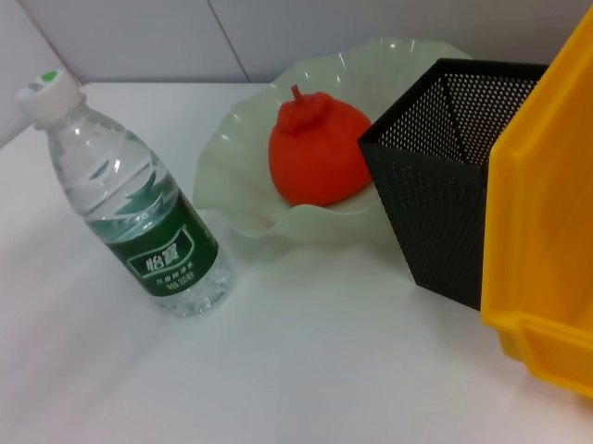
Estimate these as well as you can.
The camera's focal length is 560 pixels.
The orange near (320,157) — depth? Tell me briefly.
Approximately 15.7 inches.
Depth of the bottle near (147,223) minus depth of the pen holder near (445,184)? Tell me briefly.
3.8 inches.
Is the camera more than 6 inches away from the trash can near (547,232)? Answer yes or no.
Yes.
Pixel (16,166) is further than pixel (135,287) by how much? Tell me briefly.
Estimated 12.0 inches.
11 inches — is pixel (193,224) closer than that to the camera? Answer yes or no.
No.
Is pixel (307,212) nearer the camera than pixel (123,71) is? Answer yes or no.
Yes.
What's the camera's distance to pixel (457,121)? Tell me briefly.
Around 12.3 inches.
what depth is pixel (170,28) at
Answer in a sentence.
That's 26.7 inches.
